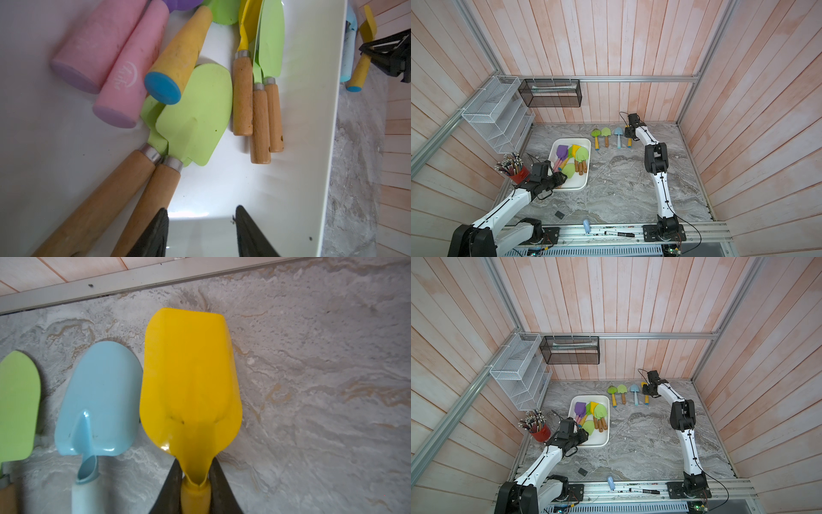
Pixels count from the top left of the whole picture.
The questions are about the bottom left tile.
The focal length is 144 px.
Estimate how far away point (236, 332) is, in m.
0.12
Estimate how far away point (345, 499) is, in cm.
9.7
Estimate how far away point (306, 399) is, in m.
0.10
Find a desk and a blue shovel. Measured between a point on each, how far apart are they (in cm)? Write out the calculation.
Desk: pixel (311, 368), depth ≈ 10.5 cm
Blue shovel: pixel (99, 399), depth ≈ 10.8 cm
Offset in the image plane ≈ 15.8 cm
Depth offset = 10.8 - 10.5 = 0.3 cm
Distance = √(offset in the image plane² + depth offset²) = √(15.8² + 0.3²) = 15.8 cm
